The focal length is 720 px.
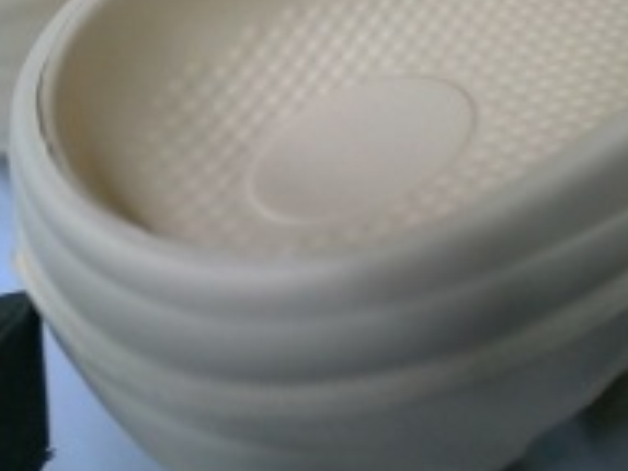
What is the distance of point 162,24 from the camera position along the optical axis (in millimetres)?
133

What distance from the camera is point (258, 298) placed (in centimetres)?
7.2

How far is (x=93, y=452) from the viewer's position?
0.129 metres

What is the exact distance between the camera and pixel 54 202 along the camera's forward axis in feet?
0.270

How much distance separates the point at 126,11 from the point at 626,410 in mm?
104

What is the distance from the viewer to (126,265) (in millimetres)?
75

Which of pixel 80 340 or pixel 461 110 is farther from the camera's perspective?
pixel 461 110

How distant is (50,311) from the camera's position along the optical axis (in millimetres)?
86

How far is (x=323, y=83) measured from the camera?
0.483 ft

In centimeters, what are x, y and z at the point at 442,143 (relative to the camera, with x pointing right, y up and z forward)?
(2.3, 1.7, 13.2)

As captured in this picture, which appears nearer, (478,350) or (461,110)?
(478,350)

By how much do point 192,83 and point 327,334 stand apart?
3.10 inches

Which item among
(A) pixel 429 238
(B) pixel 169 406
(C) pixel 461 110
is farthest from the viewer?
(C) pixel 461 110

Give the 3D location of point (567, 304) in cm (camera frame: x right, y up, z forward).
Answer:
(2.9, -0.8, 8.3)

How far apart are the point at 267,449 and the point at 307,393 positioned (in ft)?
0.035

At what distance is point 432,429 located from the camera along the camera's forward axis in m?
0.083

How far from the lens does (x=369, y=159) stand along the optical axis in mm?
132

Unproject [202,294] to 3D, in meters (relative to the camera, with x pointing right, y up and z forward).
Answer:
(-0.012, -0.006, 0.073)

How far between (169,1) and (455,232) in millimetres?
85

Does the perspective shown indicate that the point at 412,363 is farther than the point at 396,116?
No

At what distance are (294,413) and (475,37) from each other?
100 mm

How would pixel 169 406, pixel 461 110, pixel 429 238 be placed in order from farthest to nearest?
pixel 461 110 > pixel 169 406 > pixel 429 238

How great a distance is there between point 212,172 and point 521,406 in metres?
0.067
